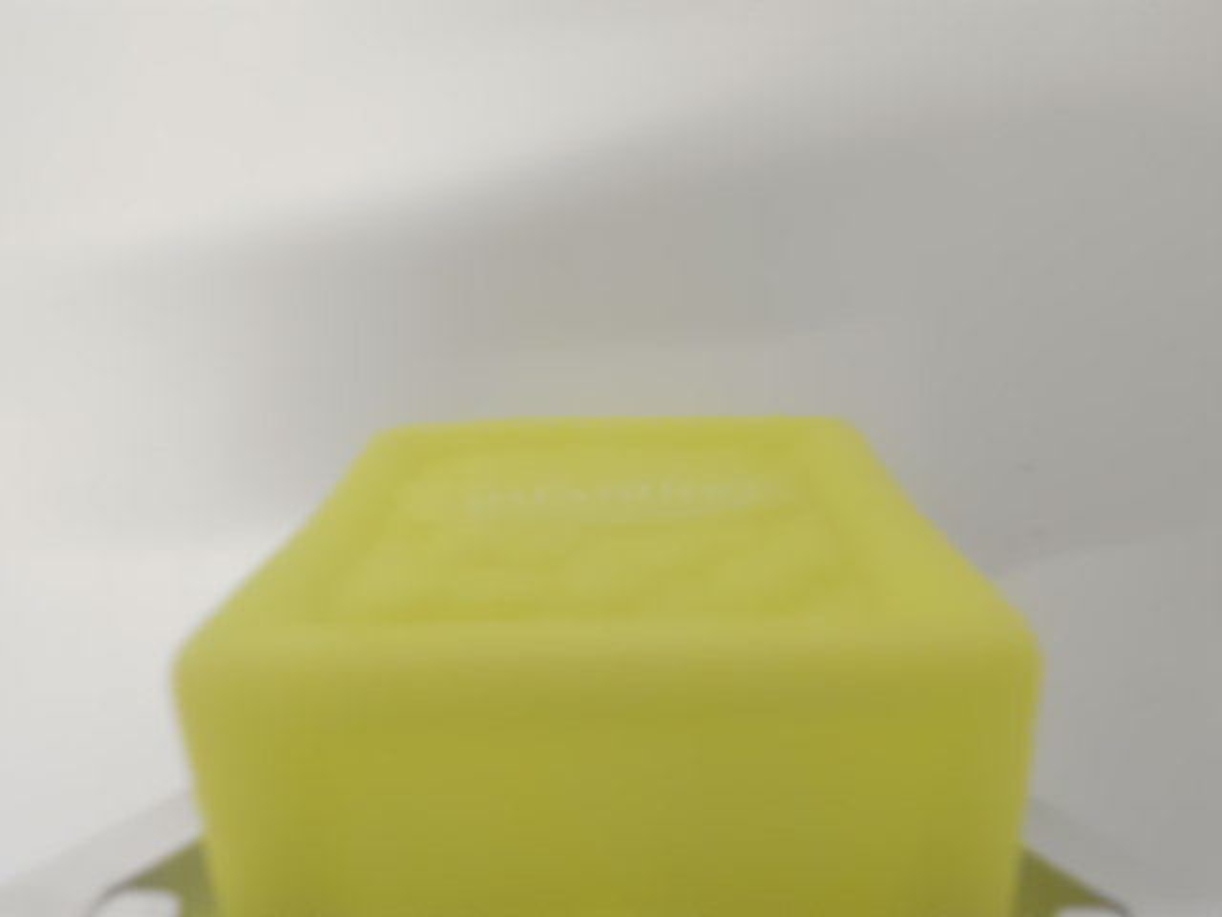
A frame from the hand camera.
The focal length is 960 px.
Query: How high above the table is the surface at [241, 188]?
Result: About 0.0 cm.
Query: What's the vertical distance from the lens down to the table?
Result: About 14.4 cm.
